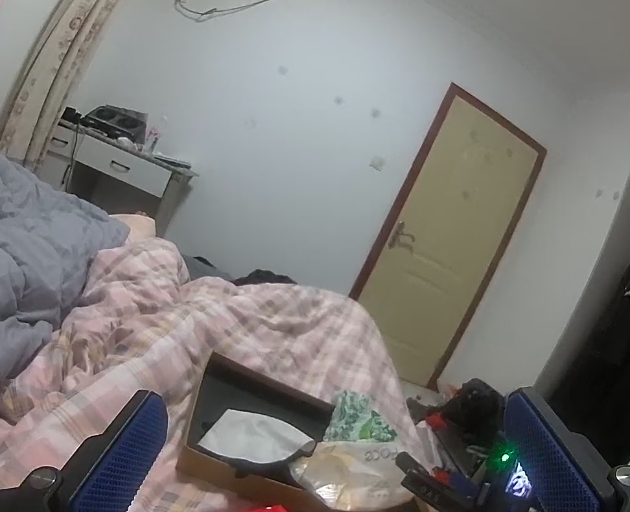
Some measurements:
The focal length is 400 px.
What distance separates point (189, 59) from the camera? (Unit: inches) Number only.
89.2

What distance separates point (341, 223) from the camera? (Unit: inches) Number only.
101.5

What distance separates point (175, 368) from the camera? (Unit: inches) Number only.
17.4

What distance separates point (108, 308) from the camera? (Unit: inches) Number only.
23.3

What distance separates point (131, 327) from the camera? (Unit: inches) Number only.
17.1

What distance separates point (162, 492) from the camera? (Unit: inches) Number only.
12.2

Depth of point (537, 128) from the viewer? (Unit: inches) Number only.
102.3

